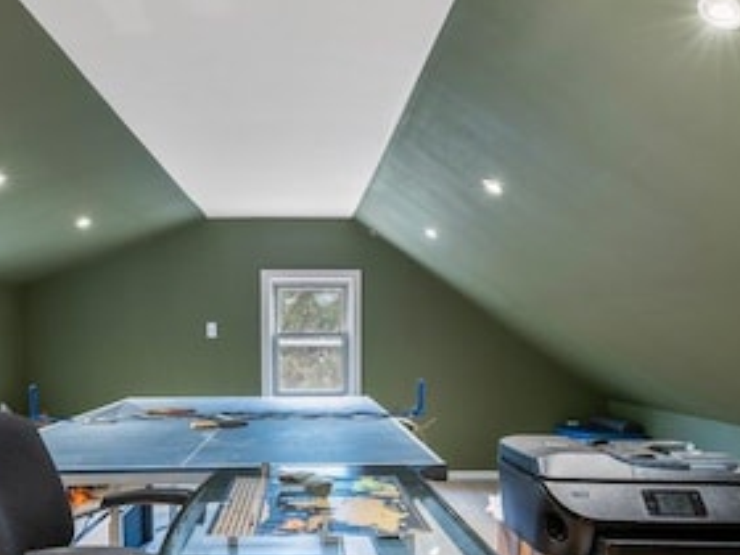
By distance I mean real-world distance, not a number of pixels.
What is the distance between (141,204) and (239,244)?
4.76 feet

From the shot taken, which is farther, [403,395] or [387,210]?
[403,395]

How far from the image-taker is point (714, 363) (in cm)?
374

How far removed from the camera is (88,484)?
208 centimetres

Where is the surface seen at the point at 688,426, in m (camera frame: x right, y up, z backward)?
(2.04, -0.98, -5.23)

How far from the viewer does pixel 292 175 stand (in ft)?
15.9

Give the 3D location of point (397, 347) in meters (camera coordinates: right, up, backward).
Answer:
(0.21, -0.59, -6.49)

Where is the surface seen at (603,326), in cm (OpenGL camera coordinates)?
(126, -27, -438)

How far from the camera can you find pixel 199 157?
4283 mm

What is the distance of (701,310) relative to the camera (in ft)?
10.7

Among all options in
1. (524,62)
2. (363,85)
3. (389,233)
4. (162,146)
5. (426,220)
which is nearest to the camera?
(524,62)

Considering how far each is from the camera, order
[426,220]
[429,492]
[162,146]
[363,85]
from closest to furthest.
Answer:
[429,492] < [363,85] < [162,146] < [426,220]

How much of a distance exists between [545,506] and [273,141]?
9.40 ft

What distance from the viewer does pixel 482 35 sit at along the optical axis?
2433mm

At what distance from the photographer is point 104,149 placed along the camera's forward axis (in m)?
3.76

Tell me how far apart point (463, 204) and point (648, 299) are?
1.02 m

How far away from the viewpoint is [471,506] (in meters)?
5.31

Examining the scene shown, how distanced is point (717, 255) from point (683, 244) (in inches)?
5.1

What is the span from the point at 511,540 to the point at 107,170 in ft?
9.93

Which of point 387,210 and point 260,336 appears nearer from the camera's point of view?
point 387,210

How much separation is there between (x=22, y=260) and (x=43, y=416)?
139 centimetres

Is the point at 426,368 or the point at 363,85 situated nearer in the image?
the point at 363,85

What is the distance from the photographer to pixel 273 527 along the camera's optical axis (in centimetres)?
151
